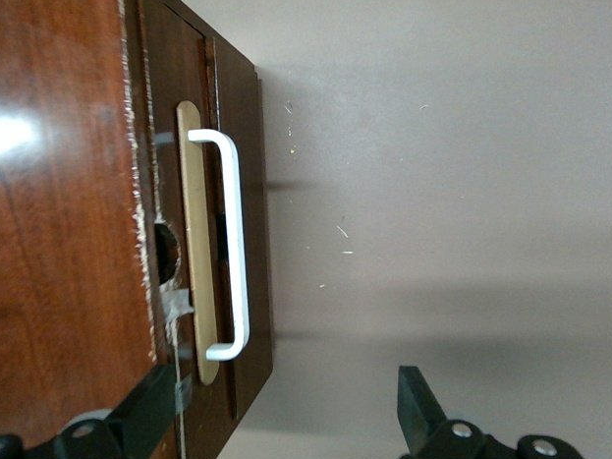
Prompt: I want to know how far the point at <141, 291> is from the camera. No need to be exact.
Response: about 22 cm

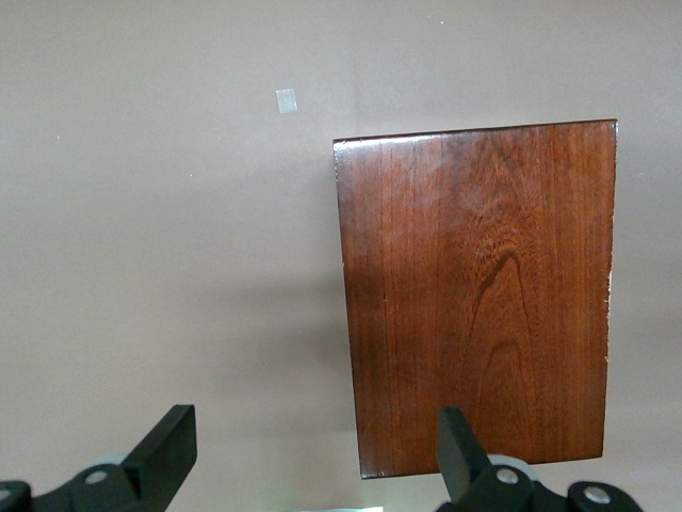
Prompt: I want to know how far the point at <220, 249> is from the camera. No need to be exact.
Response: about 59 cm

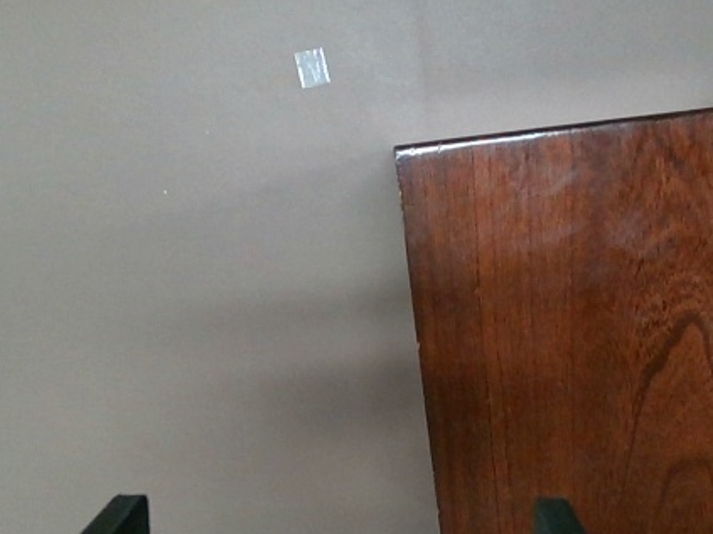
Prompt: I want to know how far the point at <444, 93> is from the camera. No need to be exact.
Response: about 55 cm

